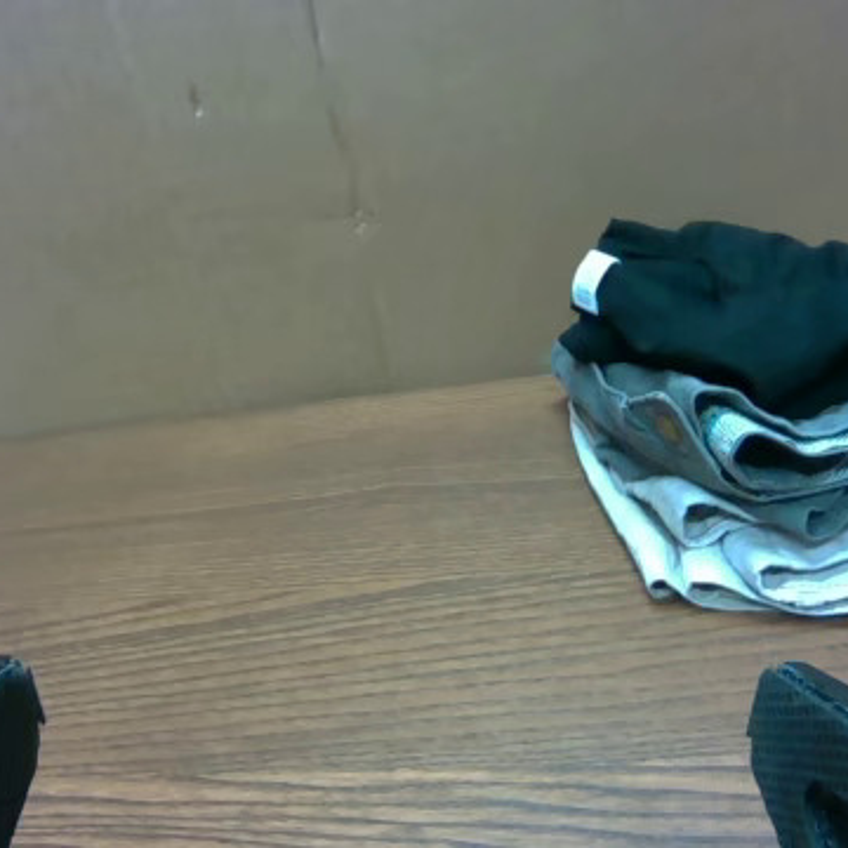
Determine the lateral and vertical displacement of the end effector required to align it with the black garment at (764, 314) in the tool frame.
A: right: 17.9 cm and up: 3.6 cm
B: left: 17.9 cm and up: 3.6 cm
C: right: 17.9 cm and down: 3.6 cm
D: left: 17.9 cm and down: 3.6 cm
C
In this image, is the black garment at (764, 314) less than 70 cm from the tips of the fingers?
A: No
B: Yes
B
